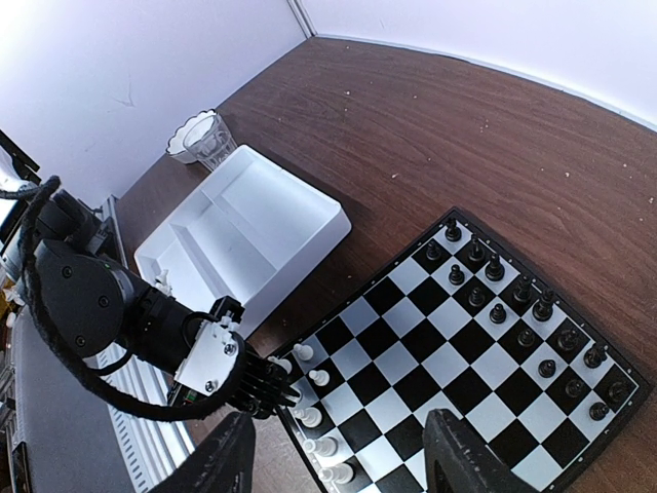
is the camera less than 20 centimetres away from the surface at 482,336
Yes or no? no
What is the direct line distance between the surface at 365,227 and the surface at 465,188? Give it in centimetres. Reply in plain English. The distance separating the surface at 365,227 and the surface at 465,188 is roughly 13.1 centimetres.
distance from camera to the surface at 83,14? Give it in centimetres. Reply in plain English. The surface at 83,14 lies at roughly 53.0 centimetres from the camera.
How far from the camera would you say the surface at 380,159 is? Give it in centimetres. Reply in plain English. From where the picture was taken, the surface at 380,159 is about 47.7 centimetres away.
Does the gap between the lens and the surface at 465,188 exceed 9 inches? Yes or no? yes
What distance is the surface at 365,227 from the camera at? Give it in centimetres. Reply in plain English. The surface at 365,227 lies at roughly 42.2 centimetres from the camera.
